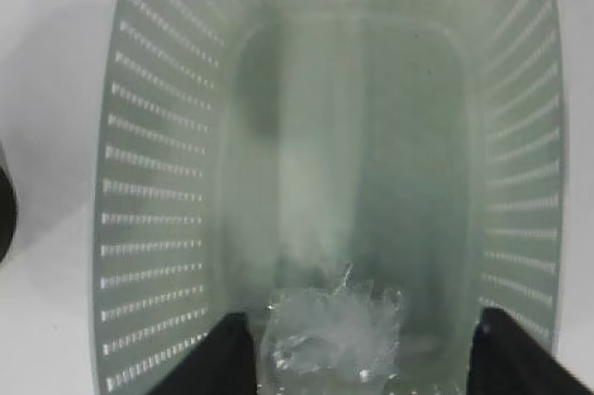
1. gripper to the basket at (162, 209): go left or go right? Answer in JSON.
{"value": "left"}
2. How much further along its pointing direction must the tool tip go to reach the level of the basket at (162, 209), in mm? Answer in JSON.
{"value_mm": 136}
